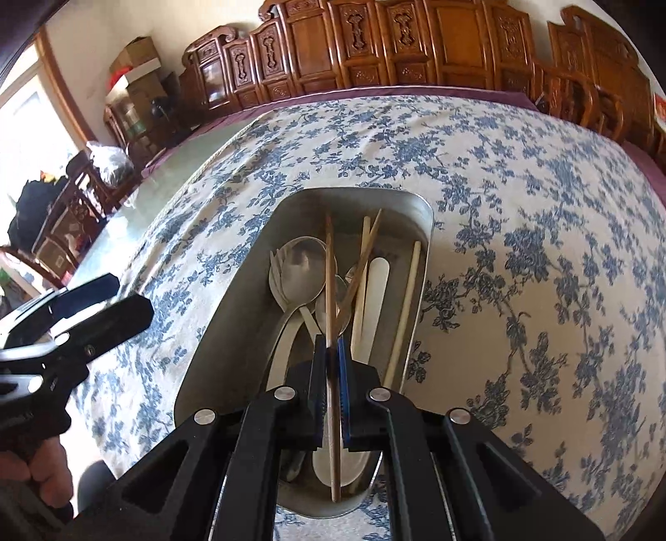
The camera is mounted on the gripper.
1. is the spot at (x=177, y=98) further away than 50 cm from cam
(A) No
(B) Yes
(B)
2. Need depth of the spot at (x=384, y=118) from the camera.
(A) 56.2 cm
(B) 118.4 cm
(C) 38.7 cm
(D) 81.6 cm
(C)
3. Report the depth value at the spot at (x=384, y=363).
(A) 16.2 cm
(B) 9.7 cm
(A)
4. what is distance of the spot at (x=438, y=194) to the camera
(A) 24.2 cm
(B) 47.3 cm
(A)
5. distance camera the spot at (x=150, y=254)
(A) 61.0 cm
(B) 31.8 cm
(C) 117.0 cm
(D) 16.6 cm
(B)
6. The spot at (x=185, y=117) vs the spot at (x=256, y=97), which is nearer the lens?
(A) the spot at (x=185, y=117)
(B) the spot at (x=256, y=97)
(B)
